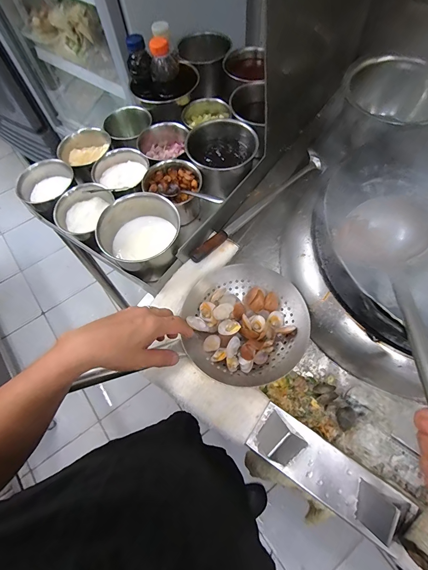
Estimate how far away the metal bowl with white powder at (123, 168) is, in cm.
69.0
